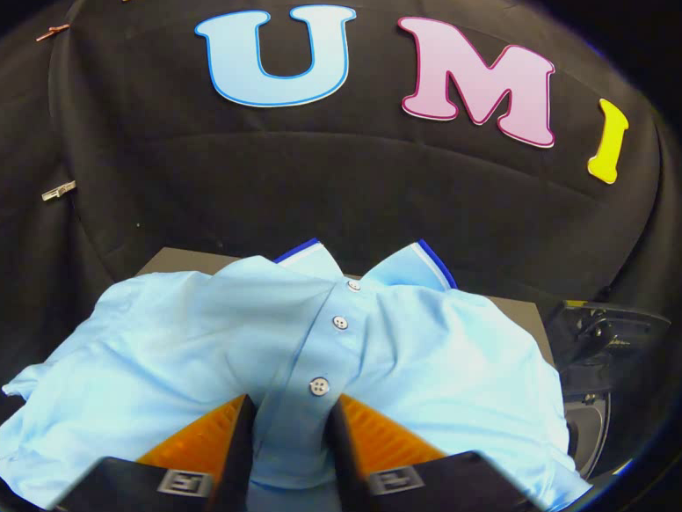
Question: Next: pixel 407,170 or pixel 533,311, which is closer to the camera? Tell me briefly.
Answer: Going with pixel 533,311.

Question: please estimate depth for the small metal clip at 59,191
Tell me briefly.
Answer: Looks like 18.3 inches.

Question: Would you say pixel 106,117 sits under 10 inches away from the camera? Return a boolean.
Answer: false

Question: Of the two, pixel 286,75 and pixel 493,206, which is closest to the camera? Tell me briefly.
Answer: Going with pixel 286,75.

Question: Camera distance of pixel 256,207? Tell me briefly.
Answer: Approximately 25.9 inches.

Question: Quick one: depth of pixel 392,247? Answer in a sentence.
Answer: That's 27.9 inches.

